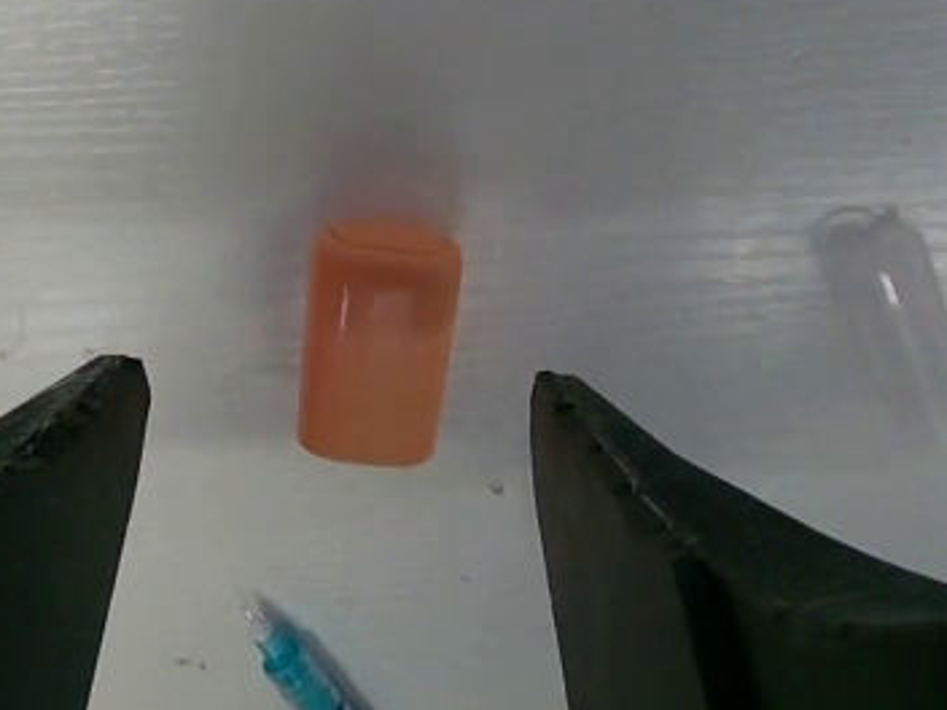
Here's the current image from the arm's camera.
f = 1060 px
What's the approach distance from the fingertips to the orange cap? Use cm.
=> 1.9cm.
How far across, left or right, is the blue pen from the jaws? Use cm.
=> Left: 1.0cm.
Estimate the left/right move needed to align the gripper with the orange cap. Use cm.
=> Right: 0.7cm.
